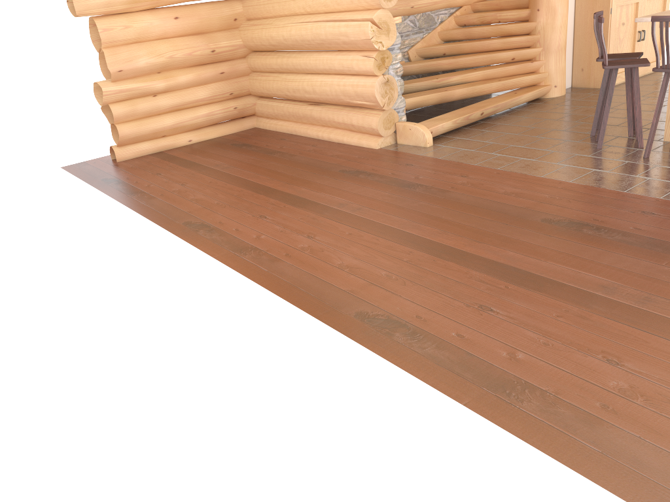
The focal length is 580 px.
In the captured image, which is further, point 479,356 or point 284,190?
point 284,190

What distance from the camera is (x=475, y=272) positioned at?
13.0ft

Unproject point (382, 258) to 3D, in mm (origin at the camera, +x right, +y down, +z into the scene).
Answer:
(355, 56, 4348)

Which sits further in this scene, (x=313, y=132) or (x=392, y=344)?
(x=313, y=132)

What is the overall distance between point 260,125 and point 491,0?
173 inches

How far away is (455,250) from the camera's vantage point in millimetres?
4329

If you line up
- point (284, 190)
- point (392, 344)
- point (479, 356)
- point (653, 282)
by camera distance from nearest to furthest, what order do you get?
point (479, 356), point (392, 344), point (653, 282), point (284, 190)

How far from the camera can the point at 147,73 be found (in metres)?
8.40

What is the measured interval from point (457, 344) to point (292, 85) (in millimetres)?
6120

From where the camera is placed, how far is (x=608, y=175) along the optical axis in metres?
5.41

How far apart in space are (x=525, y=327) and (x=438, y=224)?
1.69m

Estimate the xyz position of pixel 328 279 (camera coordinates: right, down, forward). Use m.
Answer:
(-0.05, 0.20, 4.14)

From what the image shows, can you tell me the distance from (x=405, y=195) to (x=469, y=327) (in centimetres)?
243

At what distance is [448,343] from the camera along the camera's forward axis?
10.6 feet

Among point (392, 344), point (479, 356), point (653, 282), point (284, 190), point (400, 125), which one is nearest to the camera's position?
point (479, 356)

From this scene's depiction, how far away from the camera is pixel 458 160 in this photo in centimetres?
645

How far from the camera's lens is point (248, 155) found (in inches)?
311

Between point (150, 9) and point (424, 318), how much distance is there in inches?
276

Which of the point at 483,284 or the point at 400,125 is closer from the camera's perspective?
the point at 483,284

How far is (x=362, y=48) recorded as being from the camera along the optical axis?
7067 millimetres

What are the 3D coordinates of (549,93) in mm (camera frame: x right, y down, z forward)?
(3300, -2426, 8909)

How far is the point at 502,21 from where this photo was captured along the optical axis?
9001 mm

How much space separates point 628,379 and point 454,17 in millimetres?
7832
